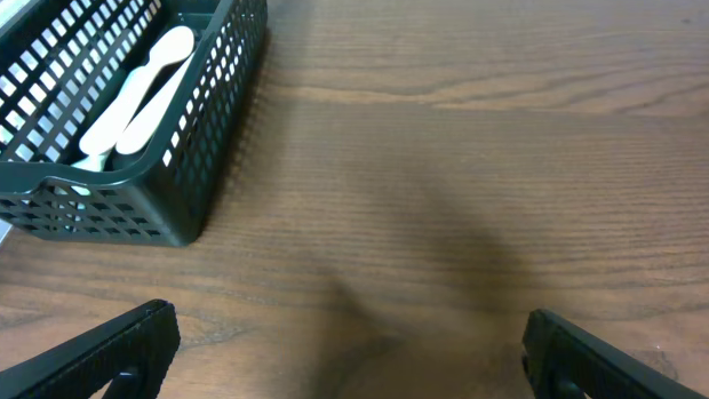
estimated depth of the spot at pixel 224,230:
0.233 meters.
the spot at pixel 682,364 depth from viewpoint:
0.190 meters.
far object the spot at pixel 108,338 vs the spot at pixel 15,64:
The spot at pixel 15,64.
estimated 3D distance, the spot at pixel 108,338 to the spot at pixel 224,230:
0.162 meters.
